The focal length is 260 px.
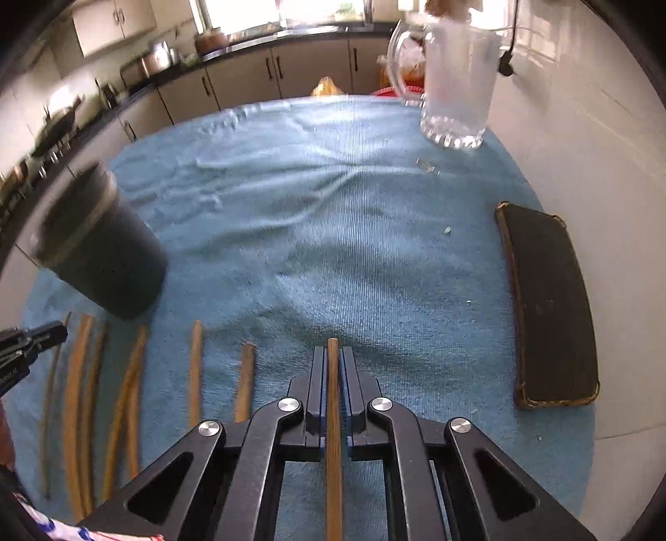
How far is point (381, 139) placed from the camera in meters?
0.241

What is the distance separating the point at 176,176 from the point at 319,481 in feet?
1.091

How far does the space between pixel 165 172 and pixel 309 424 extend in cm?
34.4

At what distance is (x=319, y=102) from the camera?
31.1 centimetres

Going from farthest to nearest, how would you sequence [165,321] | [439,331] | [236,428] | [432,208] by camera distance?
[432,208], [165,321], [439,331], [236,428]

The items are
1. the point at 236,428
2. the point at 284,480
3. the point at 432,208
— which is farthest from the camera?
the point at 432,208

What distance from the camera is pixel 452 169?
208 millimetres

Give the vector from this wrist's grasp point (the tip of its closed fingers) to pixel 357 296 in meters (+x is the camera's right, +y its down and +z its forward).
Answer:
(0.016, -0.031, 0.025)

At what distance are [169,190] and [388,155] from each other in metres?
0.244

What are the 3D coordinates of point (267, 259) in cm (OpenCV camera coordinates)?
(-4.3, -2.0, 17.3)

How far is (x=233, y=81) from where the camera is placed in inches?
37.11

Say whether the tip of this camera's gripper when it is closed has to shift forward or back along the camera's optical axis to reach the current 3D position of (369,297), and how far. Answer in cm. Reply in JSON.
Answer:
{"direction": "forward", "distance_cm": 2.3}

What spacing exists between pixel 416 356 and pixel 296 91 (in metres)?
1.388

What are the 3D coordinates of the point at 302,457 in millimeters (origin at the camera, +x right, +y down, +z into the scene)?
(-8, 52, 66)

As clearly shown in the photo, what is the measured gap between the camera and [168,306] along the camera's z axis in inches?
6.45

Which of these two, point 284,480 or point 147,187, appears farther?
point 147,187

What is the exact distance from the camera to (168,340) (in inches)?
5.91

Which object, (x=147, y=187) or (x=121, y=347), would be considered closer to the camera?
(x=121, y=347)

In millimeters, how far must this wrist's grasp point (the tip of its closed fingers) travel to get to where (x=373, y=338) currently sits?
27

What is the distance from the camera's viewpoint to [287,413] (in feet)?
0.241

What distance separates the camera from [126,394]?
0.127 metres

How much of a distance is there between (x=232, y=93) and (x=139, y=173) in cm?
115.8

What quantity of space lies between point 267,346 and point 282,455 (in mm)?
83

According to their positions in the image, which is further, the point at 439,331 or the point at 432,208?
the point at 432,208

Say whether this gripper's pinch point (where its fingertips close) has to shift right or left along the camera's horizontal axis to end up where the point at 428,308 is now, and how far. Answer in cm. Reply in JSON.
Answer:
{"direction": "right", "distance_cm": 5.9}

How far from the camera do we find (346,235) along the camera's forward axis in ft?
0.578

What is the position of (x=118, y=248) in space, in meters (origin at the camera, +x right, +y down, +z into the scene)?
(-0.136, -0.025, 0.122)
